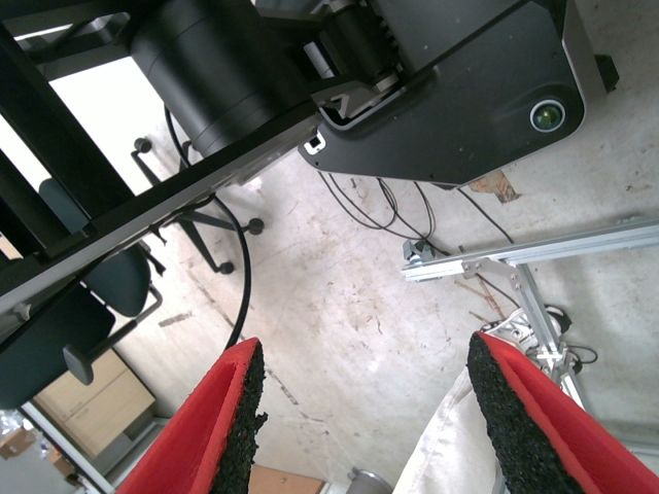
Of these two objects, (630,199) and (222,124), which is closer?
(222,124)

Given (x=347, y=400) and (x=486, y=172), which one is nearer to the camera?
(x=486, y=172)

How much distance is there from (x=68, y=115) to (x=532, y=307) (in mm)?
1067

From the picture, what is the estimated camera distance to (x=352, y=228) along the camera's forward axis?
1425 mm

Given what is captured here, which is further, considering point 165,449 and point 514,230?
point 514,230

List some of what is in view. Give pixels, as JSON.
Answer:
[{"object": "chair", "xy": [104, 288]}]

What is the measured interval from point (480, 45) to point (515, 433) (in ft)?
2.38

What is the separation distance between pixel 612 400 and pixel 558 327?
0.34m

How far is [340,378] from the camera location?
200.8cm

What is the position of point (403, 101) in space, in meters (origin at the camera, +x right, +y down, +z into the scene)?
(0.132, -0.285, 0.743)

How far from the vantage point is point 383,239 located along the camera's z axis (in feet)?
4.50

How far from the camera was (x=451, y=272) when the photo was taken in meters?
1.13

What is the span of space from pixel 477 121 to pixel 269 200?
101.6 centimetres

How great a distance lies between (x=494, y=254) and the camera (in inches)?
40.36

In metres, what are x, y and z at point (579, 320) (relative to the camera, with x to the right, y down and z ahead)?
(0.703, 0.191, 1.122)

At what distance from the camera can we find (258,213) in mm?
1664

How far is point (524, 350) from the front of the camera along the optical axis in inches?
45.61

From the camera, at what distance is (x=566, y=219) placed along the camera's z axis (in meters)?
0.99
